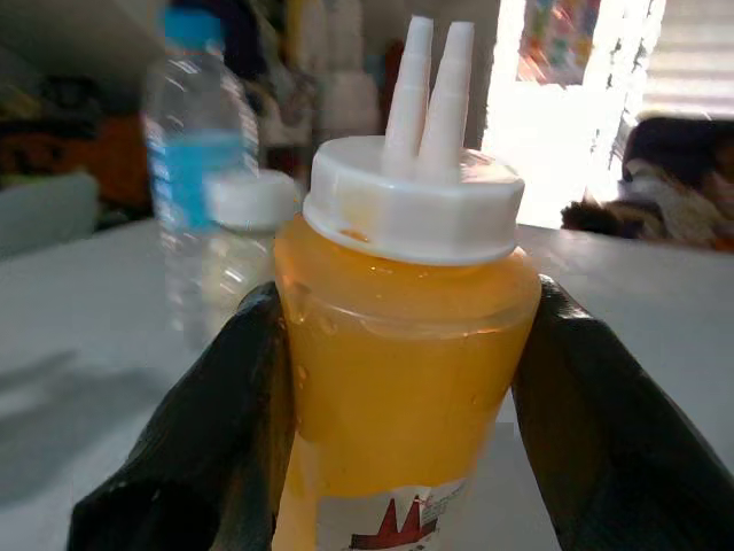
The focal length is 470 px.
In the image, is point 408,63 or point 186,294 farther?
point 186,294

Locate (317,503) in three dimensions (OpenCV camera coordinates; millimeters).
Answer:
(-9, 45, 89)

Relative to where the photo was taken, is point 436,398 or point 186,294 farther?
point 186,294

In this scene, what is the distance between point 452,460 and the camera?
8.2 centimetres

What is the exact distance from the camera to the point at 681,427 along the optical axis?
0.198 feet

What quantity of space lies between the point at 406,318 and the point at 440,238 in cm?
1.2

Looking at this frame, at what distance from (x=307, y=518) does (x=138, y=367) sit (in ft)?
0.83

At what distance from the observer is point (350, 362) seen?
0.07 metres

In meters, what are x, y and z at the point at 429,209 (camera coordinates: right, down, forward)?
(0.009, -0.008, 0.063)

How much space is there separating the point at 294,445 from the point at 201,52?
0.863 feet

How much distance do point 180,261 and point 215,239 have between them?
0.325 ft

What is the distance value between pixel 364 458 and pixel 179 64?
0.27 m

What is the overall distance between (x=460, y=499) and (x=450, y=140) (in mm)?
70

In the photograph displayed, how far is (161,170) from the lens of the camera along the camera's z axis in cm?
28.0

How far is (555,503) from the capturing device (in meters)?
0.07

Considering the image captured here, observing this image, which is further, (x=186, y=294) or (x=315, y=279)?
(x=186, y=294)

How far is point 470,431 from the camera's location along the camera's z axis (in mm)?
80

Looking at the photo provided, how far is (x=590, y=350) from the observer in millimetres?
67

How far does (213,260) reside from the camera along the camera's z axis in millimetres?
213

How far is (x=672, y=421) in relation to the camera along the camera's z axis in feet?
0.20

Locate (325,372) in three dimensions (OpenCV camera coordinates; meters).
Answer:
(-0.006, 0.016, 0.072)
